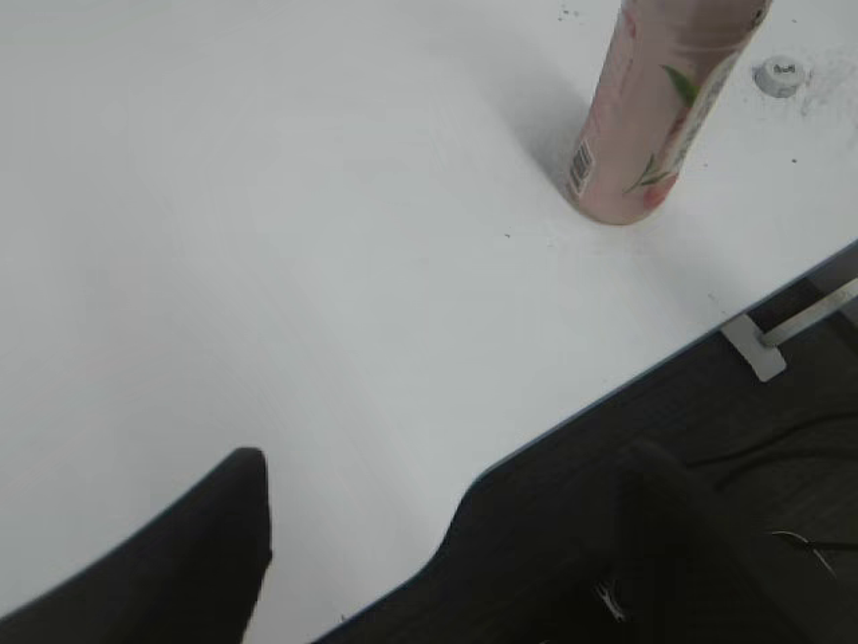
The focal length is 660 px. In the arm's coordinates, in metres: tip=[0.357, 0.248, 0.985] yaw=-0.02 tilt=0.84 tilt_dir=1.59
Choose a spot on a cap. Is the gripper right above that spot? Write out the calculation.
Cap: pixel (780, 75)
Going straight down, the gripper lands at: (458, 619)
Offset right in the picture ≈ 0.216 m
Offset up in the picture ≈ 0.307 m
Picture right, in the arm's axes = (cos(yaw), sin(yaw)) = (cos(-0.02), sin(-0.02)) = (1.000, -0.020)
Picture up, in the arm's axes = (-sin(yaw), cos(yaw)) = (0.020, 1.000)
Move = offset right × picture right + offset up × picture up = 0.216 × (1.000, -0.020) + 0.307 × (0.020, 1.000) = (0.222, 0.303) m
Target = tip + move = (0.357, 0.248) + (0.222, 0.303) = (0.579, 0.551) m
Distance to move = √(0.222² + 0.303²) = 0.376 m
Lined up (within 0.02 m)? 0.376 ≥ 0.02, so no
